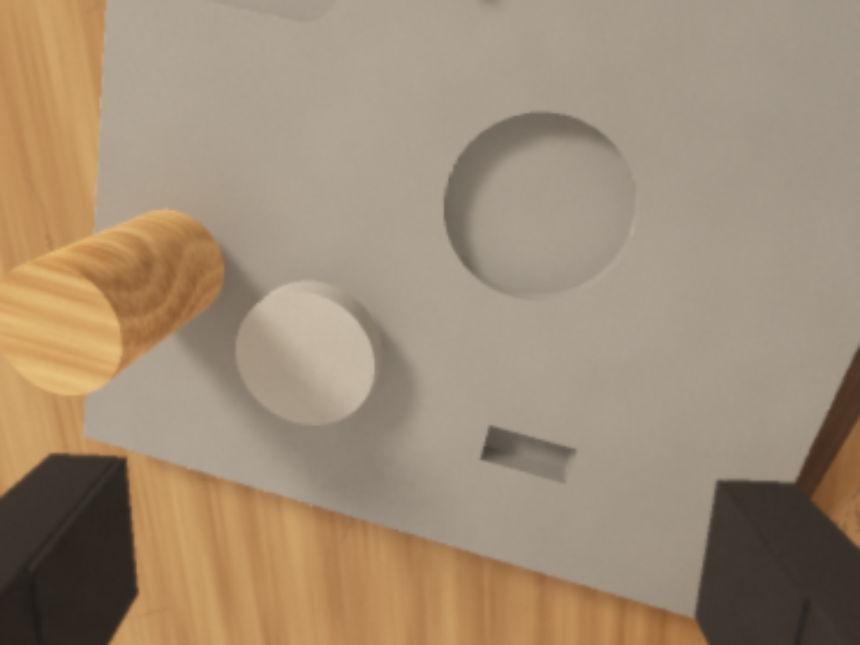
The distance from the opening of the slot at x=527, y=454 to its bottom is 0.8 centimetres.
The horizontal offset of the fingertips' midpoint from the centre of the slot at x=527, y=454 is 5.7 centimetres.
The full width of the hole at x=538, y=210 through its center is 5.2 centimetres.
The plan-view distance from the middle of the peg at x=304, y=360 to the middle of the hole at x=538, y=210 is 7.9 centimetres.
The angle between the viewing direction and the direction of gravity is 23°.
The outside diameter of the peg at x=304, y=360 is 4.2 centimetres.
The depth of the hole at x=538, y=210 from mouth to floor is 0.6 centimetres.
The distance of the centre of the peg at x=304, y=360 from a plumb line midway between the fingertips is 5.9 centimetres.
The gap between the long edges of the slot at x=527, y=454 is 1.2 centimetres.
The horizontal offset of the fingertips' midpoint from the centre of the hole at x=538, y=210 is 2.2 centimetres.
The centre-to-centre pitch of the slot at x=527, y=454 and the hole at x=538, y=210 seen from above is 7.5 centimetres.
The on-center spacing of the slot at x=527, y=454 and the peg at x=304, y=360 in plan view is 7.2 centimetres.
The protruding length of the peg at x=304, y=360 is 1.0 centimetres.
